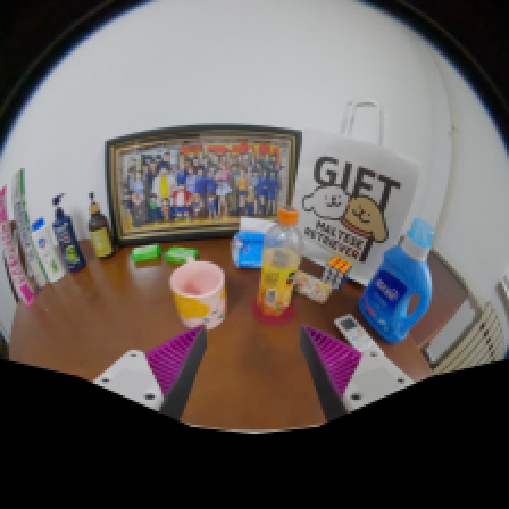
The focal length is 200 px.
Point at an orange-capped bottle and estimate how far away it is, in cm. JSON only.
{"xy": [282, 244], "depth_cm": 27.7}
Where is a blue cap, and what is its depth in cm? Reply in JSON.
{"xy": [421, 232], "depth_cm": 24.5}
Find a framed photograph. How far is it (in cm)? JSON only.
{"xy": [194, 180], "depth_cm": 53.7}
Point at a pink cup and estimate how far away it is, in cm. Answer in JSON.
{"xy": [203, 307], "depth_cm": 30.7}
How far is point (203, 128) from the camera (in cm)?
46.6
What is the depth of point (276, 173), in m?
0.595
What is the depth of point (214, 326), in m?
0.347
